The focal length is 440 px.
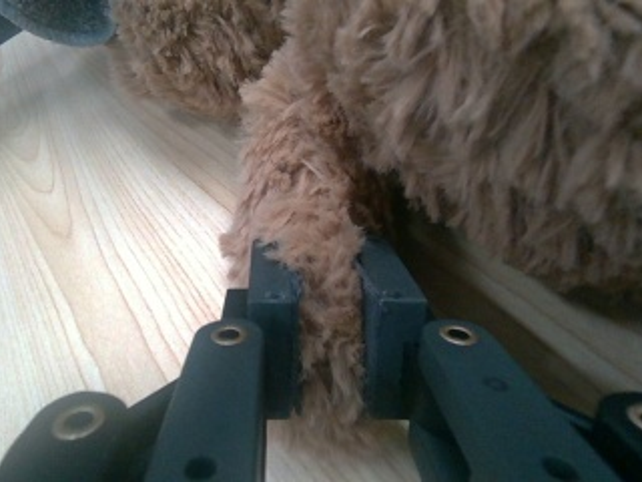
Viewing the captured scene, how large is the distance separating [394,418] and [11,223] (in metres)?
0.199

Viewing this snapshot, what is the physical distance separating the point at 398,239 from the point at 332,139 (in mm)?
36

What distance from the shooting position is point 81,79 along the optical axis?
10.38 inches

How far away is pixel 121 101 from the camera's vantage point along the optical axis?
9.13 inches

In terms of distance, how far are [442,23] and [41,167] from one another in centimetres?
21.9

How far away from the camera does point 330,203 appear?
0.091 meters

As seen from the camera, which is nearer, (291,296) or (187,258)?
(291,296)

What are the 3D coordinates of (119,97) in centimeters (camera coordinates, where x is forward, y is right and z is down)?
(23.4, -11.3, -8.1)

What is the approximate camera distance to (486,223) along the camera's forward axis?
0.087 m

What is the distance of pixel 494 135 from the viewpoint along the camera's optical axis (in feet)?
0.295

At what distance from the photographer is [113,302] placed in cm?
14.8

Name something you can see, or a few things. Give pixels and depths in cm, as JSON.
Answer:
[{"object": "furry limb", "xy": [307, 250], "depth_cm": 8.5}]

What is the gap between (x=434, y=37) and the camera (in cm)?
7.0

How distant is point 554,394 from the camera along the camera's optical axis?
0.101 meters

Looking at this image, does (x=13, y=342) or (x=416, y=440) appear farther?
(x=13, y=342)

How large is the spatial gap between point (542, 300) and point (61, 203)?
0.634ft

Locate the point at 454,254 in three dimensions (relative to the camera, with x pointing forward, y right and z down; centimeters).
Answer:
(10.9, 3.2, 0.3)

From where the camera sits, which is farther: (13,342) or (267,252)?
(13,342)
